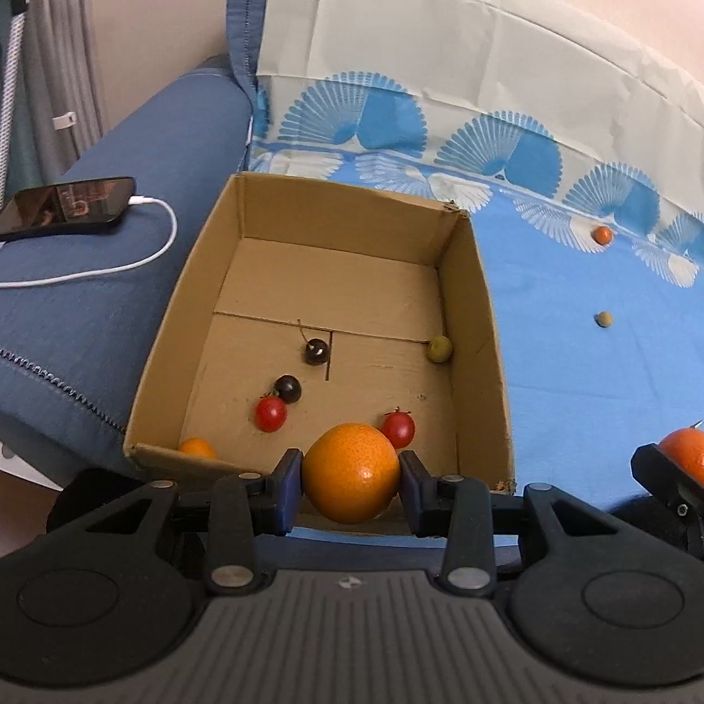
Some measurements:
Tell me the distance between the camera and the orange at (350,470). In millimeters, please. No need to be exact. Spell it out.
one hundred twenty-seven millimetres
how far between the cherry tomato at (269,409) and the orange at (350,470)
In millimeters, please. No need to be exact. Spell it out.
two hundred thirty-five millimetres
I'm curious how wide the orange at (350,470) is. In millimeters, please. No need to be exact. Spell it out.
thirty-four millimetres
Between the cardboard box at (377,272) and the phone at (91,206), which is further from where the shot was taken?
the cardboard box
